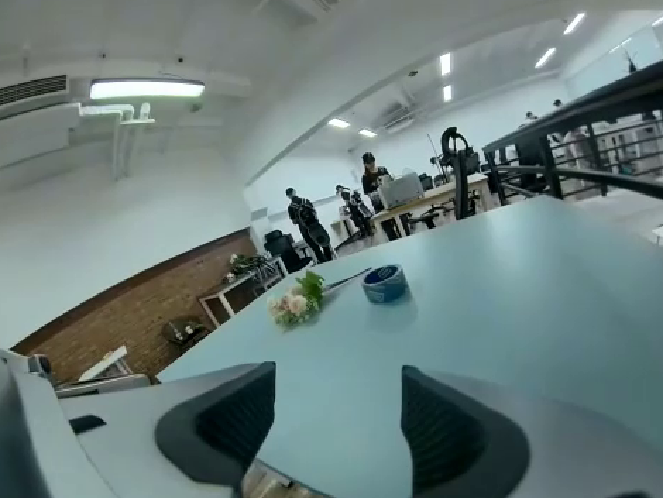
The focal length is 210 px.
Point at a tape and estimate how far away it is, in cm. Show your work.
Pixel: (384, 282)
Edges: (364, 294), (405, 274)
Size in pixels = sqrt((405 - 364)^2 + (294 - 274)^2) = 46 px
Real size: about 8.8 cm
Depth = focal length * real size / size in pixels = 210 * 8.8 / 46 = 40.2 cm
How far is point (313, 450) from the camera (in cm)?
17.5
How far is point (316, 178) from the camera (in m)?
5.603
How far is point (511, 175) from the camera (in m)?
2.060
